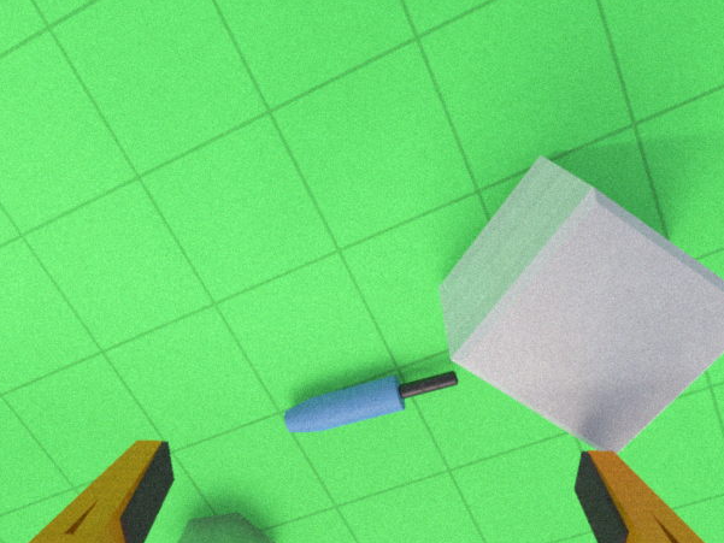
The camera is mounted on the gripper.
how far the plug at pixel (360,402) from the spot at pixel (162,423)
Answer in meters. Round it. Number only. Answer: 0.06
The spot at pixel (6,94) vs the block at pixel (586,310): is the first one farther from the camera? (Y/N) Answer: Y
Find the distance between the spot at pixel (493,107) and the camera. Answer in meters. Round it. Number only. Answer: 0.11
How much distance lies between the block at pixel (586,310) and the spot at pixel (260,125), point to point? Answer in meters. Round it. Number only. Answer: 0.07
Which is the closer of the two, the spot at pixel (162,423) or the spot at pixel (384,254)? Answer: spot at pixel (384,254)
